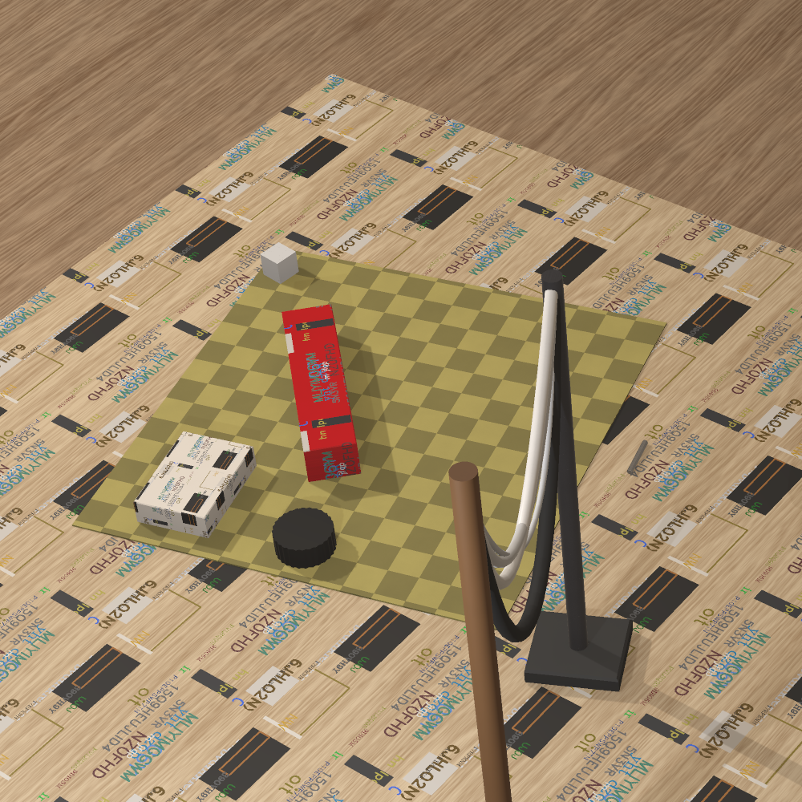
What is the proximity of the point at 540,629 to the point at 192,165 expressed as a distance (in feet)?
6.025

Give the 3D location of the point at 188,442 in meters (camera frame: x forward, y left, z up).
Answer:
(2.211, 0.184, -0.036)

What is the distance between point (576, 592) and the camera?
1.952 m

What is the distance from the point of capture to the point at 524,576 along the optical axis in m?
2.081

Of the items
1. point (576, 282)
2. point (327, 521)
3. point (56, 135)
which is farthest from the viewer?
point (56, 135)

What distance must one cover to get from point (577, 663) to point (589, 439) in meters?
0.277

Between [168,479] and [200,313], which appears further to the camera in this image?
[200,313]

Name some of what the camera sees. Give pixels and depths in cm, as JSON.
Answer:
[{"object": "block", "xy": [279, 263], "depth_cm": 239.4}]

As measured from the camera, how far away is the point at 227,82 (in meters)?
3.885

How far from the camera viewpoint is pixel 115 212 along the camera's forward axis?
3655mm

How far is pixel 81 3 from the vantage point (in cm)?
410.0

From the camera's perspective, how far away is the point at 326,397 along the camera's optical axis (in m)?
2.220

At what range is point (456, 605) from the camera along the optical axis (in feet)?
6.769

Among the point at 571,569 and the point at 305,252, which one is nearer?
the point at 571,569

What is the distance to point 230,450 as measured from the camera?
2.197 metres

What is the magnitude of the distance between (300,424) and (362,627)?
0.221 meters

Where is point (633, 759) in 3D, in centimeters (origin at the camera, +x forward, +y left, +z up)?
(192.4, -17.5, -27.0)

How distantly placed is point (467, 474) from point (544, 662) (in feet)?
1.639
